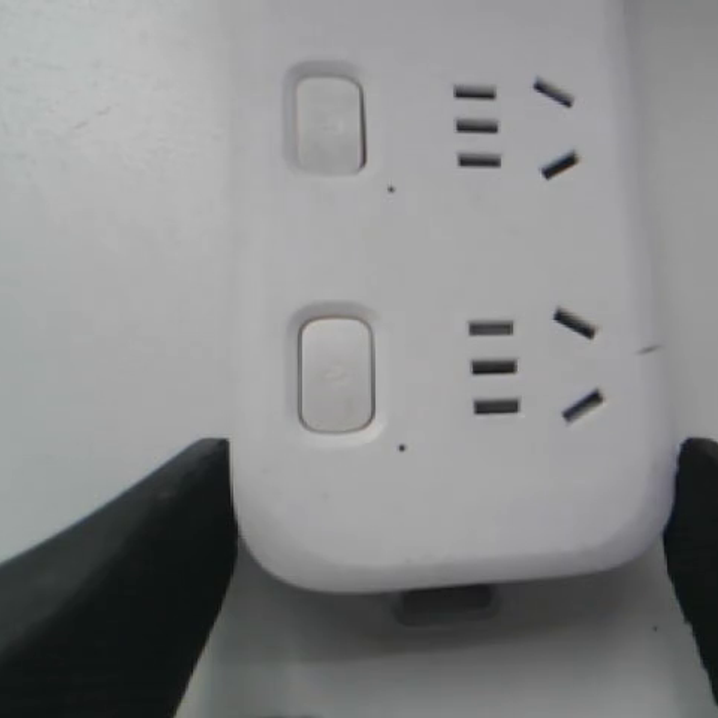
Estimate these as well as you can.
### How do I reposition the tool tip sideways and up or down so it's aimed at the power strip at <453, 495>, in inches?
Left by 0.0 in, then up by 0.4 in

